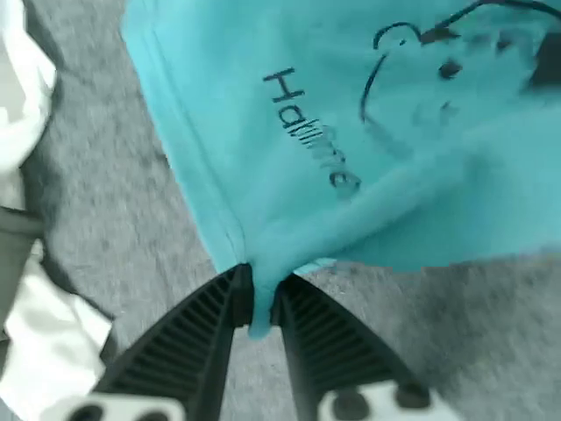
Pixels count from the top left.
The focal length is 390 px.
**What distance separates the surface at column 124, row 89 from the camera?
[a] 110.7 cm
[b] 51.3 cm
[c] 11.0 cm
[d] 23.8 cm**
[d] 23.8 cm

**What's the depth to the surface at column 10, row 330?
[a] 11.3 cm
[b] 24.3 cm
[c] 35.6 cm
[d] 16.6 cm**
[b] 24.3 cm

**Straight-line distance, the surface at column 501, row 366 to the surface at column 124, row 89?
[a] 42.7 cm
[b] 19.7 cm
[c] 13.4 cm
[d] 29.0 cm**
[d] 29.0 cm

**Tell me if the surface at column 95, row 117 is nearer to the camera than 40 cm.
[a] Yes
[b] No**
[a] Yes

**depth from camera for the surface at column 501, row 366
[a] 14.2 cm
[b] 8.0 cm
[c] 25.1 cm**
[c] 25.1 cm

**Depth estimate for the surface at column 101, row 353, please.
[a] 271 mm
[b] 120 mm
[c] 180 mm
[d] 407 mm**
[a] 271 mm

